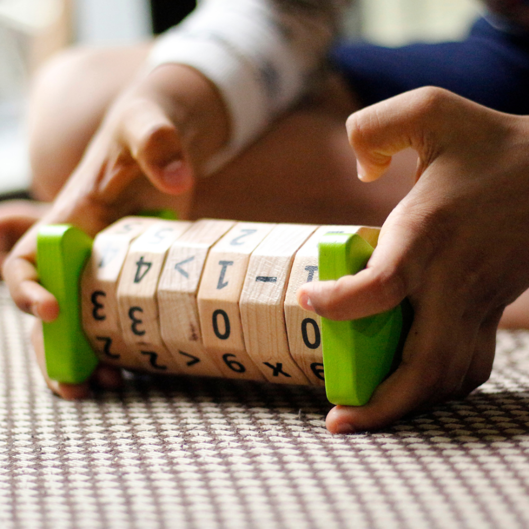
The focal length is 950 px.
what is distance of point (x=199, y=312) to the camera
Tell me briefly.
Answer:
Depth: 0.363 m.
So how far away from us is the wooden math wheel toy seen at (x=211, y=304) in this picture? Tell me briefly.
Answer:
Approximately 0.359 m.
I'd like the distance from the camera to the wooden block seen at (x=271, y=303). Tell me briefly.
Answer:
About 0.348 m.
what depth is the green end cap seen at (x=355, y=338) at
Tell me briefly.
Answer:
The green end cap seen at (x=355, y=338) sits about 0.330 m away.
Estimate, in the real 3D scene, the distance from the wooden math wheel toy seen at (x=211, y=304) to the wooden block seen at (x=271, y=303). Tell me briefly.
Answer:
Close to 0.025 m.
